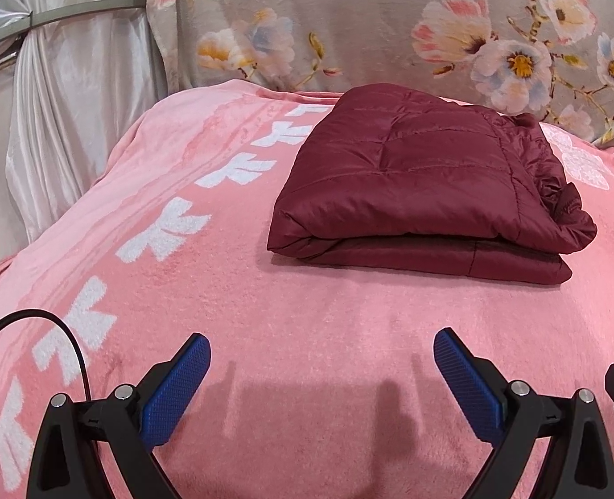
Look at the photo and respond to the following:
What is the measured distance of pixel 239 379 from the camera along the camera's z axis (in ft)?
0.457

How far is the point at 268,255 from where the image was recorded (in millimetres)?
222

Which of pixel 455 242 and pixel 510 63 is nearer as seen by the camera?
pixel 455 242

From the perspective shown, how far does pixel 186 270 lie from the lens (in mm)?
218

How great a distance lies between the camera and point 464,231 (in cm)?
15.0

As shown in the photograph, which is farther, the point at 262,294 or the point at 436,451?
the point at 262,294

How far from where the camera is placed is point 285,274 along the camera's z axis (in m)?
0.203

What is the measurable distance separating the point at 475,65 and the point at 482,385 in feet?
2.111

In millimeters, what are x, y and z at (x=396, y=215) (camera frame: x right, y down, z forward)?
(54, -21, 158)

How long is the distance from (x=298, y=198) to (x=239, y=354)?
10.9 cm

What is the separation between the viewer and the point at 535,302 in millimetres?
144

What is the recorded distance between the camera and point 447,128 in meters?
0.196

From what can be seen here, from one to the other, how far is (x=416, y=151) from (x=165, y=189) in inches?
13.57

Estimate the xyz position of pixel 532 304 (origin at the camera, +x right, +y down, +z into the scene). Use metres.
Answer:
(0.159, 0.039, 0.143)

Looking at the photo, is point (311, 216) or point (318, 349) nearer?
point (318, 349)

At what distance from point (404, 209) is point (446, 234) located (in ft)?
0.121

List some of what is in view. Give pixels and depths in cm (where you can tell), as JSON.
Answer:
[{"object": "maroon quilted jacket", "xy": [418, 180], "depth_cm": 16.2}, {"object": "black cable", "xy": [59, 326]}, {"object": "pink blanket", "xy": [321, 318], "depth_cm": 16.8}]

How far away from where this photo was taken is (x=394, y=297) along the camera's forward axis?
17.3 centimetres
